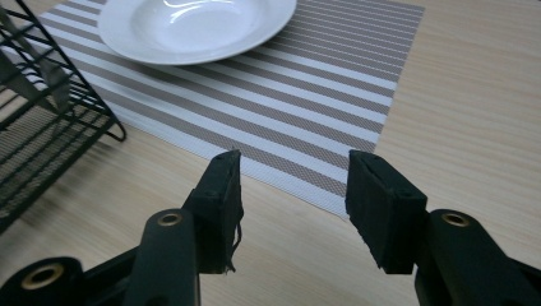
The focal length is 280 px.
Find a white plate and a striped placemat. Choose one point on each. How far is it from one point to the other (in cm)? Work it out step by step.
White plate: at (163, 32), depth ≈ 31.7 cm
Striped placemat: at (287, 102), depth ≈ 25.4 cm
Gap across the image ≈ 16.6 cm
Depth gap = 31.7 − 25.4 = 6.3 cm
Straight-line distance = √(gap across the image² + depth gap²) = √(16.6² + 6.3²) = 17.8 cm
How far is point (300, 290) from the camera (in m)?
0.166
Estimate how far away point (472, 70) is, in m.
0.269
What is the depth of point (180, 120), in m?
0.248
